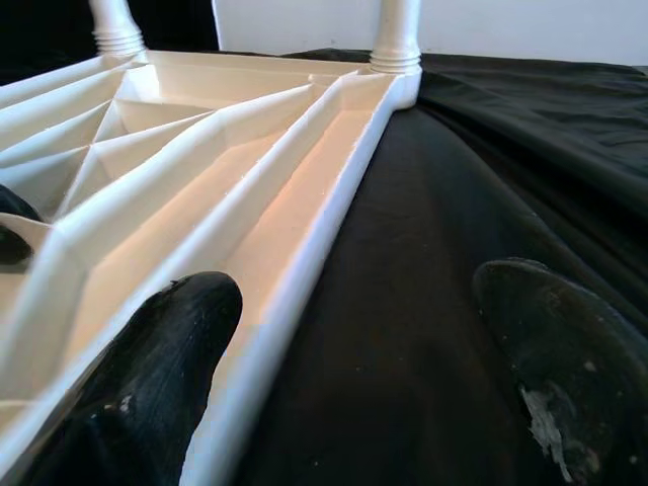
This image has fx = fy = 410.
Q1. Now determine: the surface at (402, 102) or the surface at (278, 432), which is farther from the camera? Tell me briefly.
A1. That would be the surface at (402, 102).

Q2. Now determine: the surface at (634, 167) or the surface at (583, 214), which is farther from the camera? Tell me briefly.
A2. That would be the surface at (634, 167).

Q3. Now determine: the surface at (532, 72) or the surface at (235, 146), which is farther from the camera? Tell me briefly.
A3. That would be the surface at (532, 72).

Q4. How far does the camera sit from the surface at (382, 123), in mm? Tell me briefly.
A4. 317 millimeters, roughly.

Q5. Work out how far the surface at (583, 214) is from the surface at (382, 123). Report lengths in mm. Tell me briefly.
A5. About 155 millimeters, straight-line.

